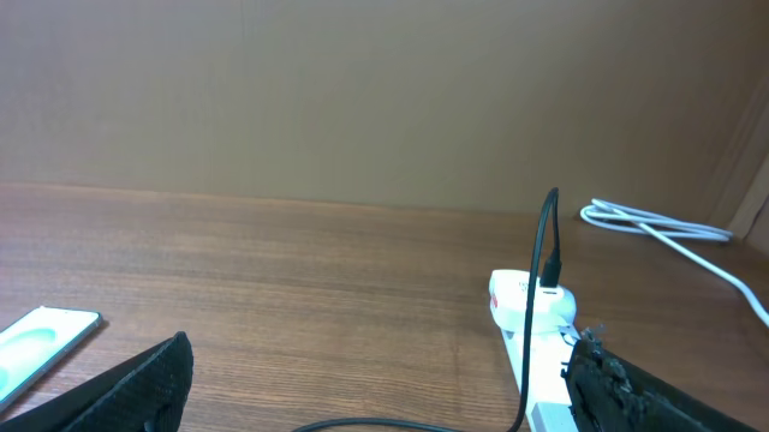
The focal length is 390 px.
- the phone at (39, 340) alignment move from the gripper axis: Left 29.4 cm, down 16.4 cm
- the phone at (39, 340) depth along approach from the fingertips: 18.2 cm
